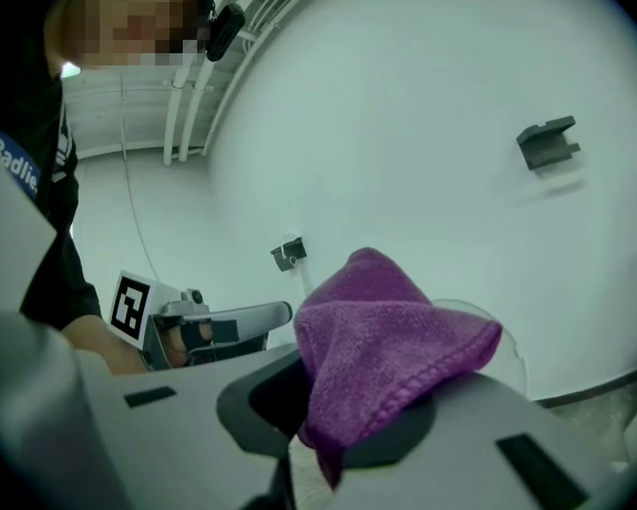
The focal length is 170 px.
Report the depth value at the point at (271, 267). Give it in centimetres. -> 117.0 cm
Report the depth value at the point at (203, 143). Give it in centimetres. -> 149.0 cm
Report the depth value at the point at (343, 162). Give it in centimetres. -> 62.4 cm
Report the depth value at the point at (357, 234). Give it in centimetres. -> 66.6 cm
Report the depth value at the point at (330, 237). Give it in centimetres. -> 76.2 cm
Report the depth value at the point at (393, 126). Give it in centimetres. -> 46.6 cm
